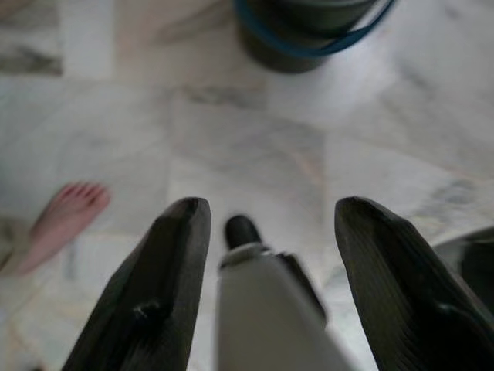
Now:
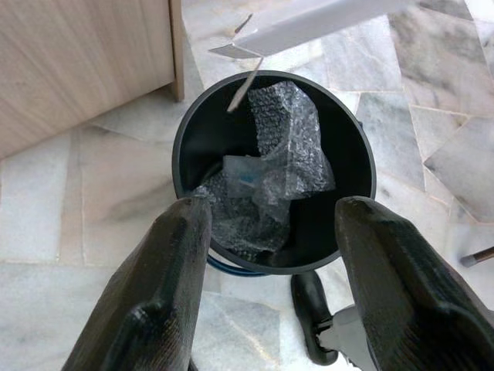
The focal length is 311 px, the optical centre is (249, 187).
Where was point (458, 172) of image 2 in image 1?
out of view
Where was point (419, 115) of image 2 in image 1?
out of view
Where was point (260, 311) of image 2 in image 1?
[304, 130]
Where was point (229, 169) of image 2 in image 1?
out of view
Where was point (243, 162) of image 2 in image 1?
out of view
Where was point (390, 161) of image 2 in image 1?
out of view
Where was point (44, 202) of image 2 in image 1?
[99, 25]
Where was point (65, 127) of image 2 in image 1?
out of view
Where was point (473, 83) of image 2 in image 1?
out of view
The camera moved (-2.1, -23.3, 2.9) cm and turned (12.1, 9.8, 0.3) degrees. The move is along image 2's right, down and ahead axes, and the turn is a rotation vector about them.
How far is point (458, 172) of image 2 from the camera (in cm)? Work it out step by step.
Match in image 1: out of view, so can't triangulate
Depth: about 82.2 cm
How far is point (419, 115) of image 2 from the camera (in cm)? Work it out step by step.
Match in image 1: out of view, so can't triangulate
Depth: about 84.1 cm
